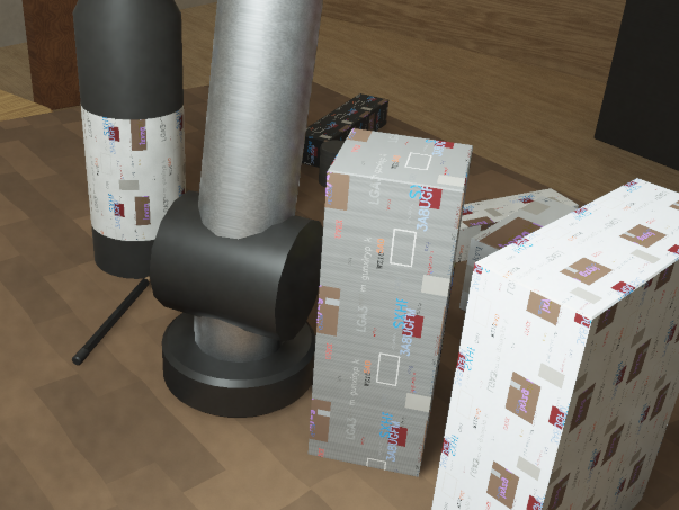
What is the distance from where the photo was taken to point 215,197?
561mm

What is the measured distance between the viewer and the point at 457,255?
82.7 centimetres

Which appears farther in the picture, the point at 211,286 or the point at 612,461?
the point at 211,286

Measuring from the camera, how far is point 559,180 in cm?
262.3

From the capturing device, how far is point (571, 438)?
39.7 centimetres

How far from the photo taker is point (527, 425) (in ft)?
1.300

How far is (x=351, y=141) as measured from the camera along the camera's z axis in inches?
20.17

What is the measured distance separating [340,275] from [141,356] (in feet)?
0.775

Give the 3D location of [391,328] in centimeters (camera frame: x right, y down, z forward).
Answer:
(3.2, 4.5, 51.2)

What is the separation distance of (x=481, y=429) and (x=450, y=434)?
2.2cm

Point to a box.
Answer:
(342, 123)

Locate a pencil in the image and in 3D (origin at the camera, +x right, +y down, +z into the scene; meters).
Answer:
(109, 322), at (-0.191, 0.056, 0.686)

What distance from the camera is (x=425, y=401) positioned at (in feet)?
1.748

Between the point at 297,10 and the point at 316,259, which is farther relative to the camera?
the point at 316,259

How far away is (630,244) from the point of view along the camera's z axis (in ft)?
1.360

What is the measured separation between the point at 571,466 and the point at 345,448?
0.191 metres

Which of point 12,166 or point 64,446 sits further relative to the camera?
point 12,166

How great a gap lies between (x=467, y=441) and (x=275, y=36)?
0.275 metres

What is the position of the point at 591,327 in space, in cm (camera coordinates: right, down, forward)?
(10.9, 3.1, 35.5)
